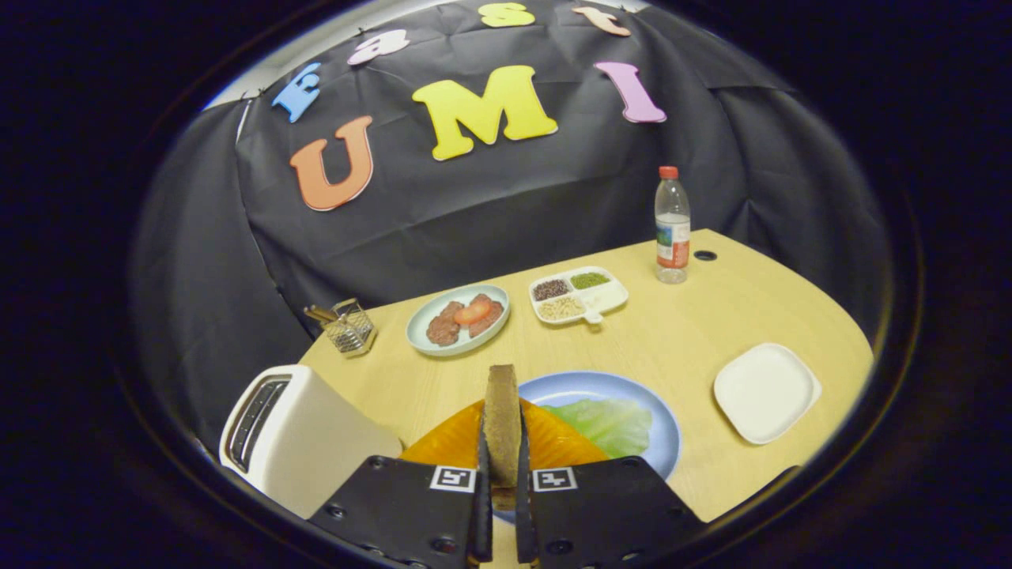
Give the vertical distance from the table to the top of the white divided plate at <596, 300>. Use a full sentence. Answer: Measured up from the table, the highest point of the white divided plate at <596, 300> is at 1.7cm.
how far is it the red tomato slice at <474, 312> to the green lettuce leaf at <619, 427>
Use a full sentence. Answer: The straight-line distance between the red tomato slice at <474, 312> and the green lettuce leaf at <619, 427> is 33.4cm.
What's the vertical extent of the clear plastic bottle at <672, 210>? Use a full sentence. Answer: The clear plastic bottle at <672, 210> rises 23.2cm from the table.
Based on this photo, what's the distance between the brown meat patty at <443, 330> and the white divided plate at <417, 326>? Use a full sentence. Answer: The brown meat patty at <443, 330> and the white divided plate at <417, 326> sit about 6.6cm from each other.
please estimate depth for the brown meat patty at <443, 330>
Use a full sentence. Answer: The camera's distance to the brown meat patty at <443, 330> comes out to 43.6cm.
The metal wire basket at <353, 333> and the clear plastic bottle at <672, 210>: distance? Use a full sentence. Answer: The distance separating the metal wire basket at <353, 333> and the clear plastic bottle at <672, 210> is roughly 62.6cm.
